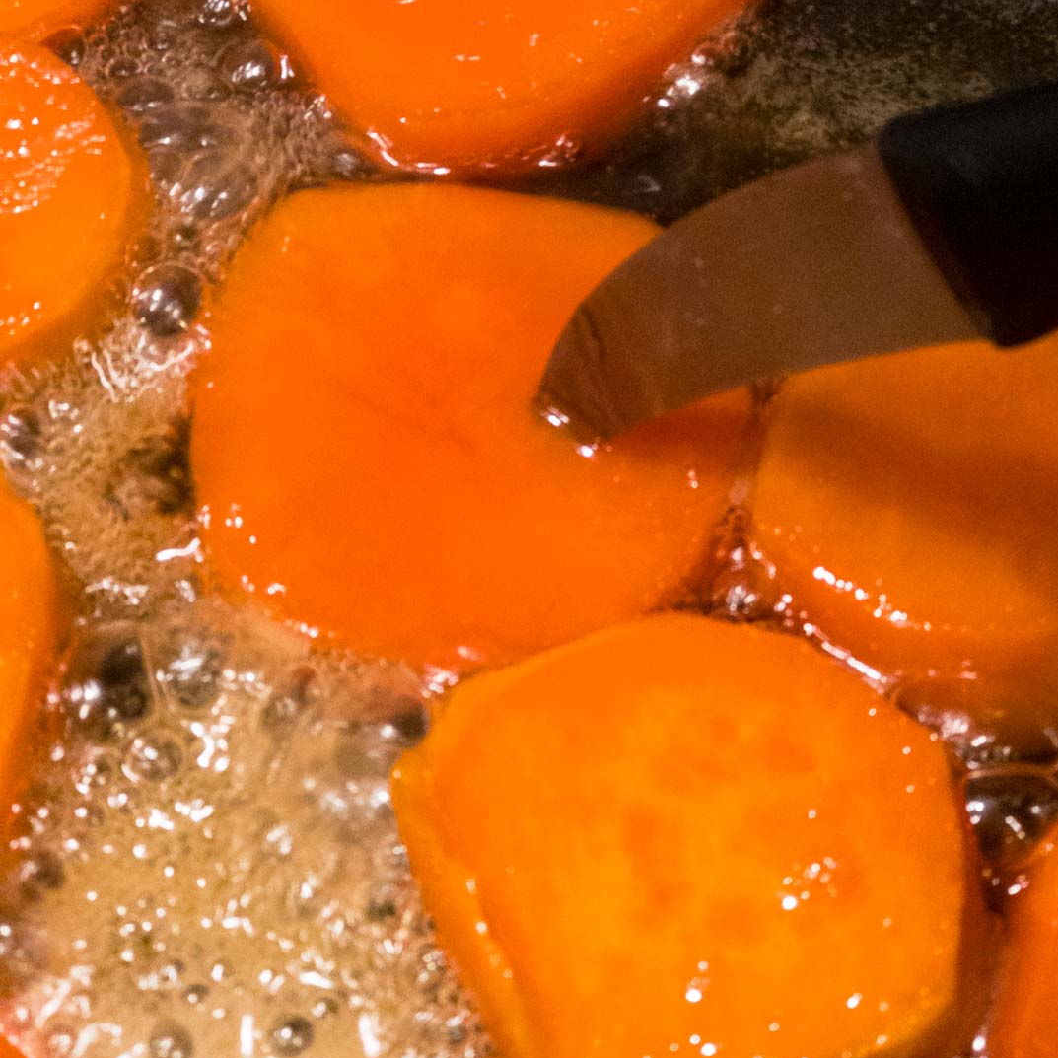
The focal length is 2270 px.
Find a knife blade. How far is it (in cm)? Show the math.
Position in the image: (753, 298)
Edges: (541, 386), (917, 235)
Size in pixels = √((917 - 541)² + (386 - 235)²) = 405 px
Real size ≈ 3.5 cm
Distance from the camera = focal length × real size / size in pixels = 2270 × 3.5 / 405 = 19.6 cm
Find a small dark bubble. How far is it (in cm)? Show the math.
Position in the image: (107, 679)
Edges: (100, 733), (114, 624)
Size in pixels = √((114 - 100)² + (733 - 624)²) = 110 px
Real size ≈ 1.1 cm
Distance from the camera = focal length × real size / size in pixels = 2270 × 1.1 / 110 = 22.7 cm
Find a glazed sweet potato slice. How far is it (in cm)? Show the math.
Position in the image: (691, 871)
Edges: (402, 766), (961, 965)
Size in pixels = √((961 - 402)² + (965 - 766)²) = 593 px
Real size ≈ 5.4 cm
Distance from the camera = focal length × real size / size in pixels = 2270 × 5.4 / 593 = 20.7 cm
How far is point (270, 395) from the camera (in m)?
0.230
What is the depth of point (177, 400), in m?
0.244
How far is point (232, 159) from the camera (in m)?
0.257
